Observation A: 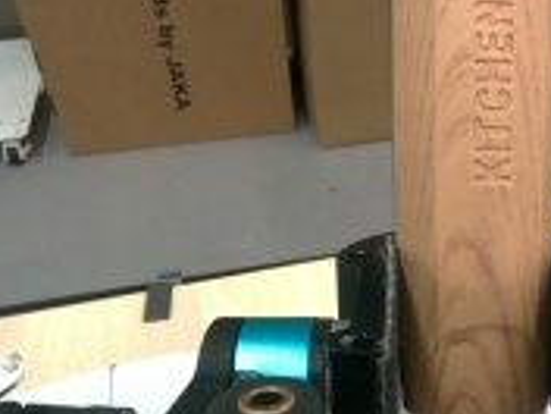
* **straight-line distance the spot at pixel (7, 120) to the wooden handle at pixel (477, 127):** 208.9 centimeters
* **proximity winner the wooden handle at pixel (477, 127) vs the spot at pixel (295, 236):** the wooden handle at pixel (477, 127)
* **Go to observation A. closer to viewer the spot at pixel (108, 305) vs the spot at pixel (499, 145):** the spot at pixel (499, 145)
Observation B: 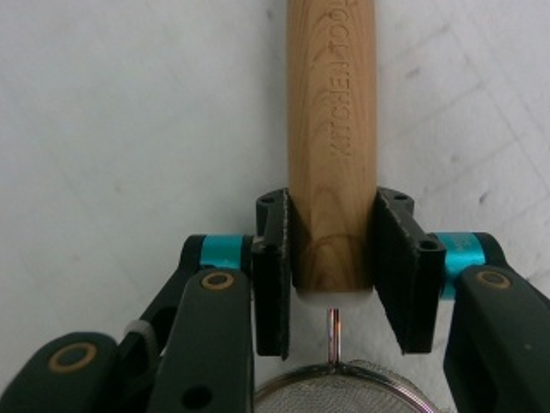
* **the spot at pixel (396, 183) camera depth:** 11.0 centimeters
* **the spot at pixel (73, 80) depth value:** 11.2 centimeters
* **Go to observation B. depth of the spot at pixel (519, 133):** 10.8 centimeters
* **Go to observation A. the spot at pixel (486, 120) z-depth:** 9.2 centimeters
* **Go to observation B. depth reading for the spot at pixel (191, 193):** 11.1 centimeters
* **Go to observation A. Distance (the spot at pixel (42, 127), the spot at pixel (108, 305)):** 172.7 centimeters
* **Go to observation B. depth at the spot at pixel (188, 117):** 11.1 centimeters
